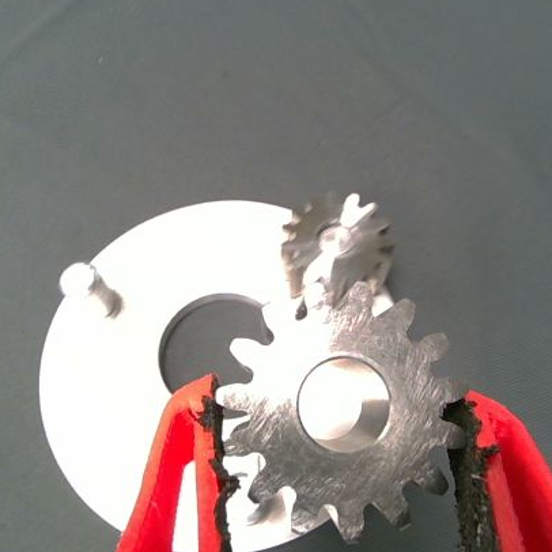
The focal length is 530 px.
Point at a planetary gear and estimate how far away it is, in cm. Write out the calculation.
Location: (348, 477)
Edge pixels: (227, 443), (459, 385)
Size in the image = sqrt((459 - 227)**2 + (443 - 385)**2) = 239 px
Real size ~ 3.9 cm
Depth = focal length * real size / size in the image = 530 * 3.9 / 239 = 8.6 cm
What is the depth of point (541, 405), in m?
0.196
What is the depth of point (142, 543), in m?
0.067
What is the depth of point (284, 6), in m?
0.285
